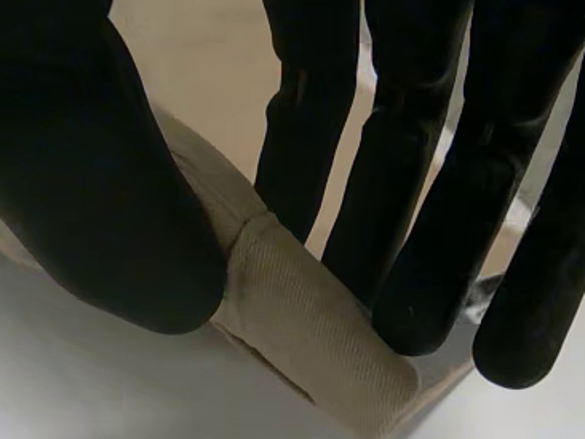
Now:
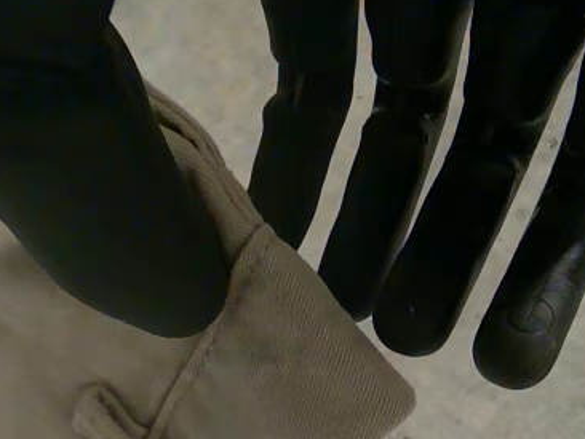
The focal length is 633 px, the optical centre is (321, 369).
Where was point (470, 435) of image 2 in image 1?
out of view
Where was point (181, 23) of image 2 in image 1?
out of view
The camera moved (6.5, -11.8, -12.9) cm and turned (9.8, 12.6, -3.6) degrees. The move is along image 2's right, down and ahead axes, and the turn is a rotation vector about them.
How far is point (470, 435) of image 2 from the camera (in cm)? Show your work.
Match in image 1: out of view, so can't triangulate
Depth ≈ 73.5 cm
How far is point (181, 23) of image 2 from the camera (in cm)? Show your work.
Match in image 1: out of view, so can't triangulate
Depth ≈ 87.7 cm
